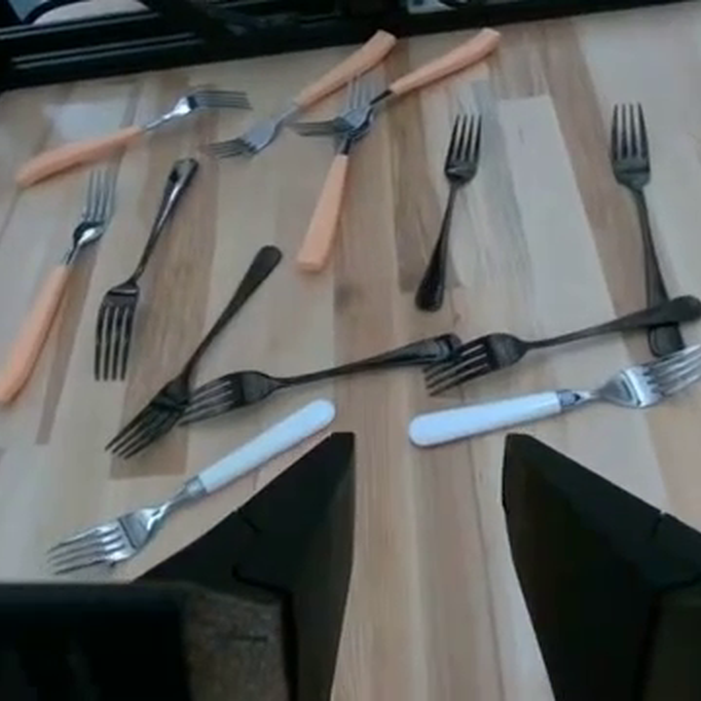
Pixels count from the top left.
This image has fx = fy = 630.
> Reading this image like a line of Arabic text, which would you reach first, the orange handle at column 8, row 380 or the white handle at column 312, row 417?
The white handle.
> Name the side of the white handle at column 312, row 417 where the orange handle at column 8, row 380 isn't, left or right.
Right.
